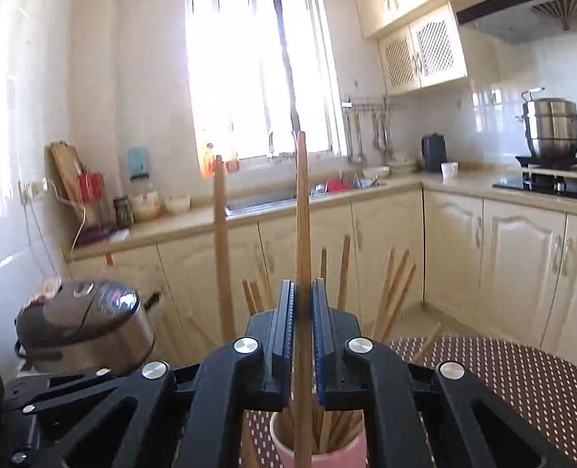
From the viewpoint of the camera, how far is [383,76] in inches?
72.36

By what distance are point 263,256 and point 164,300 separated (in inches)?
18.00

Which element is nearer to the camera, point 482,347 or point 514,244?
point 482,347

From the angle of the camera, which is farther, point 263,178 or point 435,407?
point 263,178

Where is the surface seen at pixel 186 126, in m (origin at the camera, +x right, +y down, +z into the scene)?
(-0.578, -0.593, 1.523)

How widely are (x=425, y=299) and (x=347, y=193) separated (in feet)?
2.605

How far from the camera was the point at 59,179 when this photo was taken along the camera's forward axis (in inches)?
39.38

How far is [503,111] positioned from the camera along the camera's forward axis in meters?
1.259

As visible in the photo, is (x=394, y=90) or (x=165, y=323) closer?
(x=165, y=323)

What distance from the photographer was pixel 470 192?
3.602 feet

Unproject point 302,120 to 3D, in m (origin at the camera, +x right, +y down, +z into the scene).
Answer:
(0.092, -0.753, 1.886)

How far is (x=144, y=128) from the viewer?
56.40 inches

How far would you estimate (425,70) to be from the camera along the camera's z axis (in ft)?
4.671

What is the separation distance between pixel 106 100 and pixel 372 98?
1.686 metres

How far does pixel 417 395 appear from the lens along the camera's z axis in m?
0.066

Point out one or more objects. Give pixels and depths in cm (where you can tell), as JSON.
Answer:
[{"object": "pink cup", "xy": [325, 465], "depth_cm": 18.3}, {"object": "dotted table", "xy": [541, 393]}]

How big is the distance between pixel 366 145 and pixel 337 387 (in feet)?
6.594

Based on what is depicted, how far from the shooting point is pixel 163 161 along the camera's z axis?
4.929 feet
